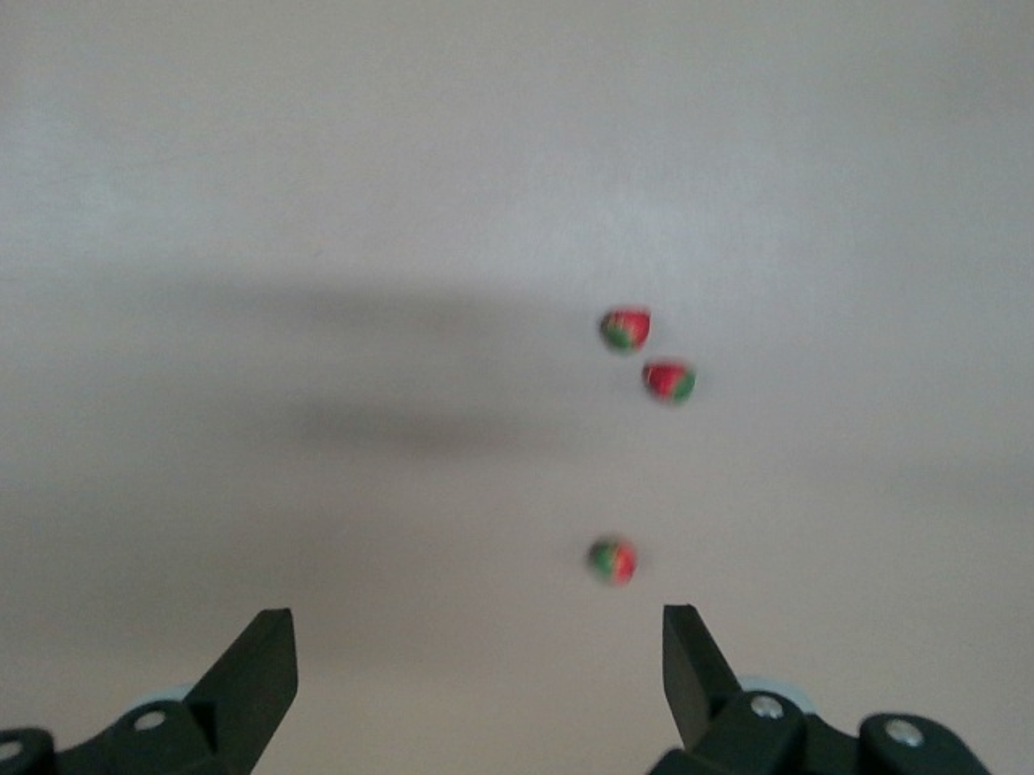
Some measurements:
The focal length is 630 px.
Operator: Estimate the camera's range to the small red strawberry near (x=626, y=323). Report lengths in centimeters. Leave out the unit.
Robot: 46.1
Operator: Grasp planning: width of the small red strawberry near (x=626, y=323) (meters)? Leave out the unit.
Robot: 0.034
